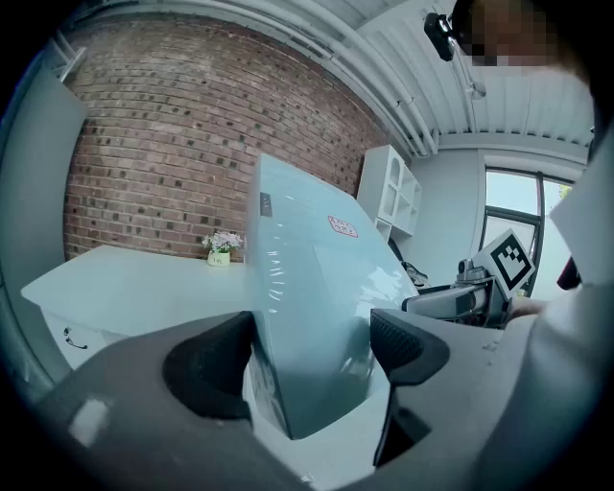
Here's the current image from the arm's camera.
Prompt: Find the distance between the panel at (x=317, y=288) and the camera.
Response: 89 millimetres

Prompt: Find the distance between the surface at (x=227, y=121) and the camera.
Response: 633 millimetres

Prompt: Find the distance between the surface at (x=314, y=168) and the camera.
Response: 1018 millimetres

Prompt: Find the distance between the surface at (x=231, y=176) and the camera.
Response: 741 millimetres

Prompt: Find the distance between the surface at (x=295, y=132) and the camera.
Response: 875 millimetres

Prompt: Find the distance between the surface at (x=425, y=240) and the camera.
Response: 1515 millimetres

Prompt: What distance separates the surface at (x=293, y=132) from the camera?
Response: 863 millimetres

Prompt: From the panel at (x=317, y=288), how far is the surface at (x=401, y=207)?
Response: 1673 millimetres

